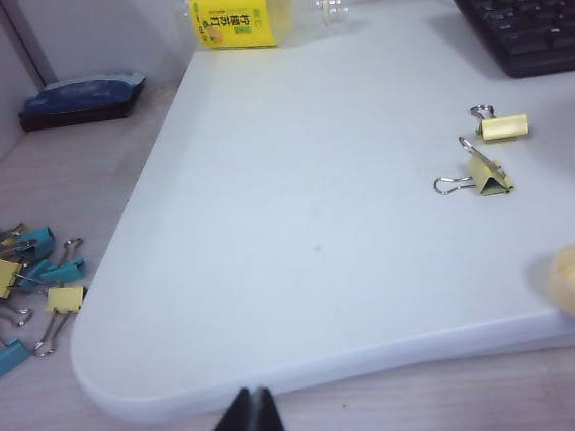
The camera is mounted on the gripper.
Q: From where this photo was taken, how far away is the tabletop @ <304, 228>?
A: Approx. 0.247 m.
Q: Compute the depth of the point at <129, 159> in camera coordinates.
A: Approx. 0.456 m.
Q: Guess how far the point at <227, 256> is from the lens.
A: Approx. 0.241 m.
Q: Depth to the point at <263, 0>, please.
A: Approx. 0.434 m.
Q: Between the point at <222, 256> and the point at <164, 85>, what's closest to the camera?
A: The point at <222, 256>.
Q: Please tell me the depth of the point at <152, 400> as seen from the camera.
A: Approx. 0.185 m.
Q: the depth at the point at <525, 158>?
A: Approx. 0.258 m.
